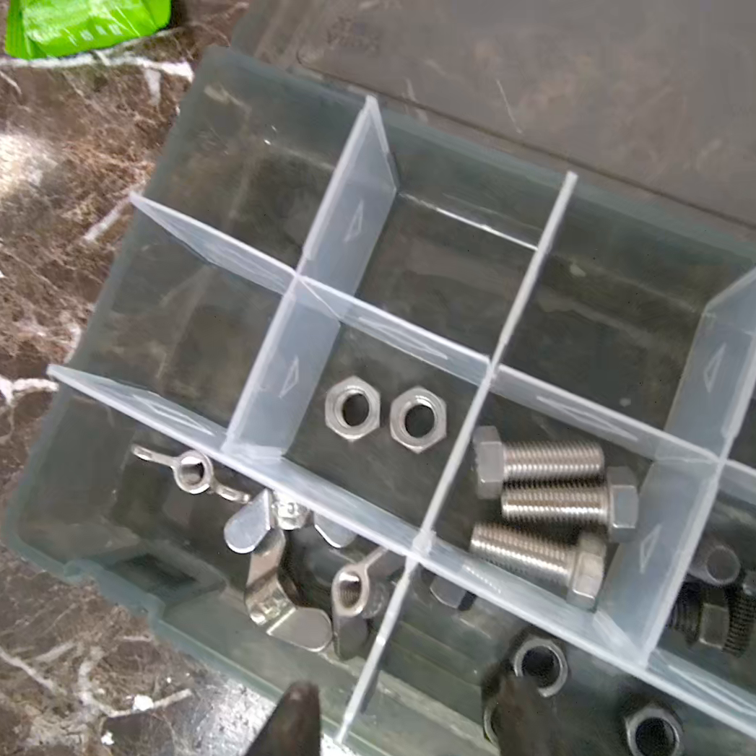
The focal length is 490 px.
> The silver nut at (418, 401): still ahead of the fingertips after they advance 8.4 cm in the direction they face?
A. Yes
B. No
A
